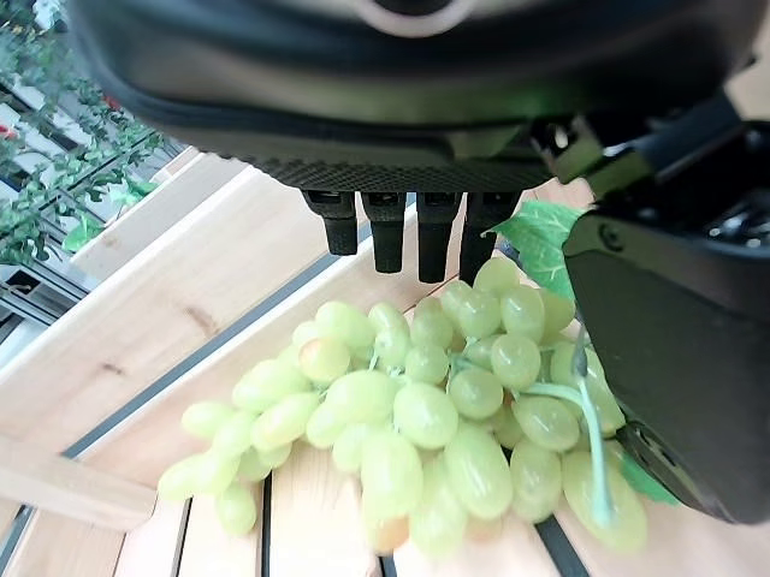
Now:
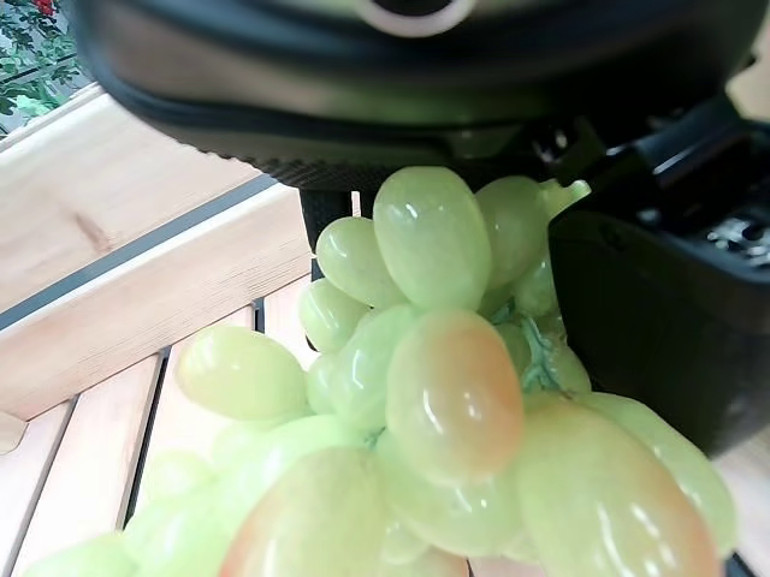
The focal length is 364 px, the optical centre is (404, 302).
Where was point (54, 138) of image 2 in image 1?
[167, 247]
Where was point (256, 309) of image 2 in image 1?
hidden
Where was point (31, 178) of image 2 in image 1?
[151, 283]
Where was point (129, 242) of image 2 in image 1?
[234, 322]
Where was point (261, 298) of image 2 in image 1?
hidden
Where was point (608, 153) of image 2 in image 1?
on the gripper
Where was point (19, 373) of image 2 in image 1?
[151, 448]
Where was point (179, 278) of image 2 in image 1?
[277, 346]
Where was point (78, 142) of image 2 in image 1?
[187, 246]
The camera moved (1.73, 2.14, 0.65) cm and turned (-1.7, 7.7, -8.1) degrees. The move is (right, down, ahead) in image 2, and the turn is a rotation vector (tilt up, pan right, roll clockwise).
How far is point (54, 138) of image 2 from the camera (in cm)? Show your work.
Match in image 1: (167, 247)
Lens distortion: small
Without the rotation = (167, 247) rotated by (1.7, -7.7, 8.1) degrees = (101, 189)
Disparity in y = 189 - 138 = 51 px
Pixels from centre = 189 - 302 = -113 px
Depth = (focal length * move down - pixels from centre * move ahead) / disparity = (364 * 2.14 - (-113) * 0.65) / 51 = (778.96 - (-73.45)) / 51 = 852.41 / 51 = 16.7 cm
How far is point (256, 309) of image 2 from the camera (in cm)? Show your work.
Match in image 1: hidden, so can't triangulate
Depth ≈ 23.2 cm
